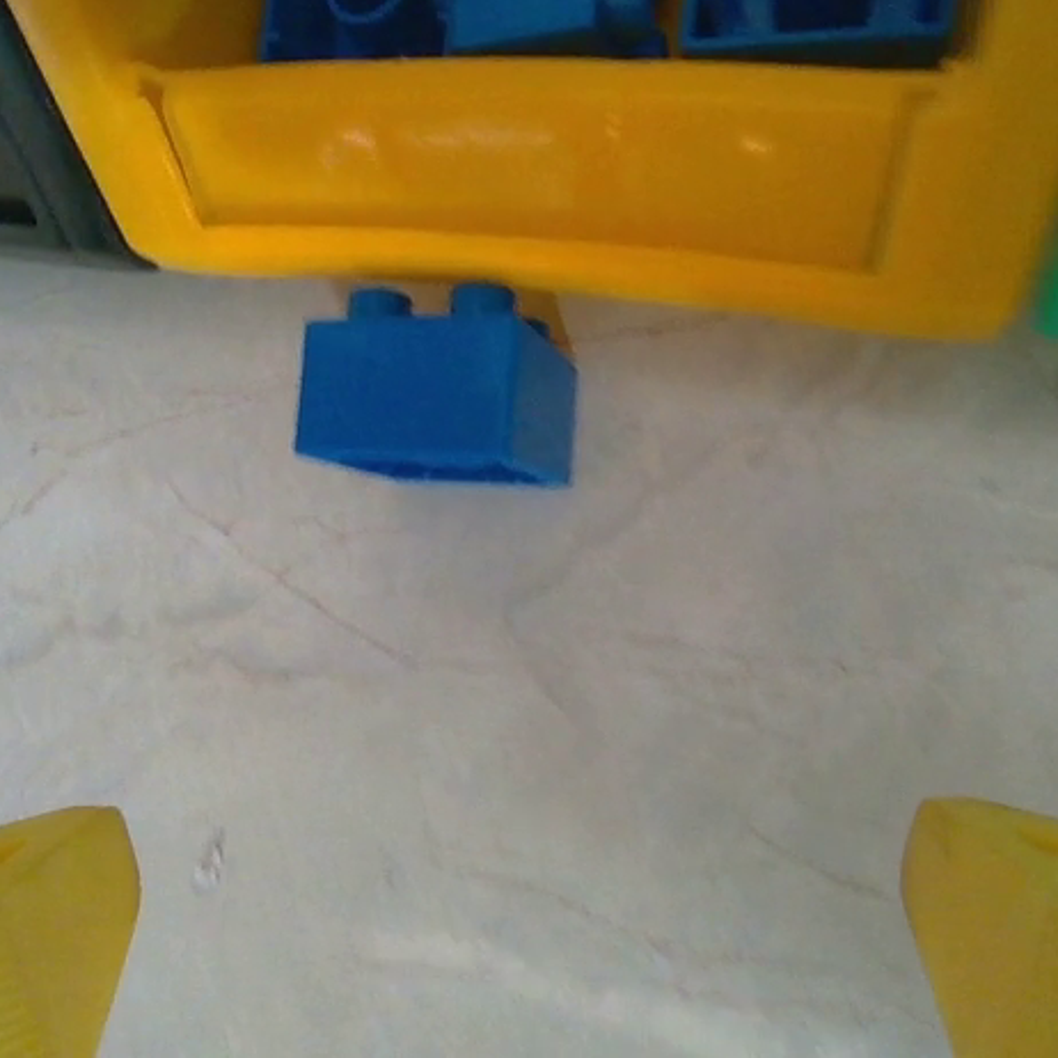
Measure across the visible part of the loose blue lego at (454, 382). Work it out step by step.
Real size ≈ 4.0 cm
Edge pixels: (300, 376), (575, 387)
Size in the image = √((575 − 300)² + (387 − 376)²) = 275 px
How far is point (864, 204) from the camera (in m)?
0.09
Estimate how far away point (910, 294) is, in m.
0.10
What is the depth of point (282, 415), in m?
0.16
